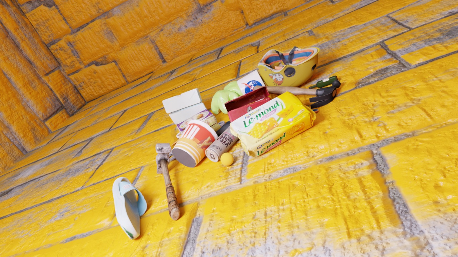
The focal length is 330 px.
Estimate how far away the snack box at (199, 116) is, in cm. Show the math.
Edge pixels: (179, 131), (213, 114)
Physical size across the line of sight ≈ 15.2 cm
Size in pixels = √((213 − 179)² + (131 − 114)²) = 38 px
Distance from the camera = focal length × physical size / size in pixels = 330 × 15.2 / 38 = 132.0 cm
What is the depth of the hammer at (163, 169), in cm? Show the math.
Edge pixels: (161, 143), (172, 219)
Physical size across the line of sight ≈ 23.5 cm
Size in pixels = √((172 − 161)² + (219 − 143)²) = 77 px
Distance from the camera = focal length × physical size / size in pixels = 330 × 23.5 / 77 = 100.7 cm
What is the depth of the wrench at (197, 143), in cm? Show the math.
Edge pixels: (207, 124), (181, 163)
Physical size across the line of sight ≈ 18.1 cm
Size in pixels = √((207 − 181)² + (163 − 124)²) = 47 px
Distance from the camera = focal length × physical size / size in pixels = 330 × 18.1 / 47 = 127.1 cm
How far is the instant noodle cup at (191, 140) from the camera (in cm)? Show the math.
Edge pixels: (207, 124), (181, 163)
Physical size across the line of sight ≈ 16.0 cm
Size in pixels = √((207 − 181)² + (163 − 124)²) = 47 px
Distance from the camera = focal length × physical size / size in pixels = 330 × 16.0 / 47 = 112.3 cm
